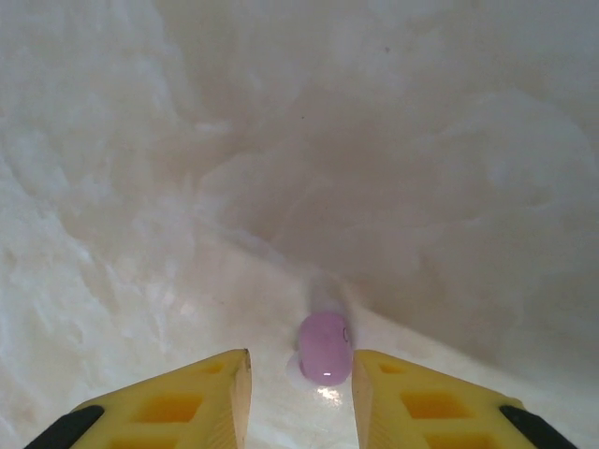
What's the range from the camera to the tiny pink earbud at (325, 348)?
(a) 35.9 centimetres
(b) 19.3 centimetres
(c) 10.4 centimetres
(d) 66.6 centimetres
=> c
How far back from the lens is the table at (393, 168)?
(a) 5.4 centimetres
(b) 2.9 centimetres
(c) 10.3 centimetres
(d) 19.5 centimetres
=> c
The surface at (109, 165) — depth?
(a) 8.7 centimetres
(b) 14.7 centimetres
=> b
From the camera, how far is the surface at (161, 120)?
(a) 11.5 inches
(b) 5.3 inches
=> b
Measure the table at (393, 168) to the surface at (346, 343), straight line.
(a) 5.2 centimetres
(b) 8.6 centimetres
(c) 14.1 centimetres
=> a
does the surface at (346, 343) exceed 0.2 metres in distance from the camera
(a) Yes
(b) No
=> b
